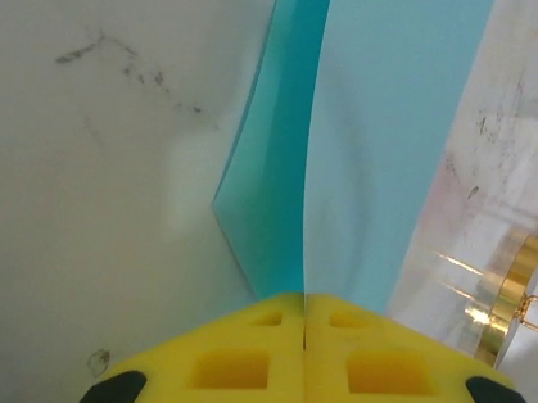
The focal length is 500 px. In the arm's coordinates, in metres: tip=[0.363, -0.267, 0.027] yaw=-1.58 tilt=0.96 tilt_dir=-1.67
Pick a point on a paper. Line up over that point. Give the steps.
Paper: at (405, 51)
Spot straight below the gripper: (246, 287)
Offset right in the picture ≈ 0.061 m
Offset up in the picture ≈ 0.032 m
Picture right, in the arm's axes = (cos(yaw), sin(yaw)) = (cos(-1.58), sin(-1.58)) = (-0.009, -1.000)
Picture up, in the arm's axes = (-sin(yaw), cos(yaw)) = (1.000, -0.009)
Move = offset right · picture right + offset up · picture up = 0.061 · (-0.009, -1.000) + 0.032 · (1.000, -0.009) = (0.031, -0.061) m
New position = tip + move = (0.363, -0.267) + (0.031, -0.061) = (0.394, -0.328) m
Length of the move = √(0.031² + (-0.061)²) = 0.068 m
Already lined up (within 0.02 m)? 0.068 ≥ 0.02, so no
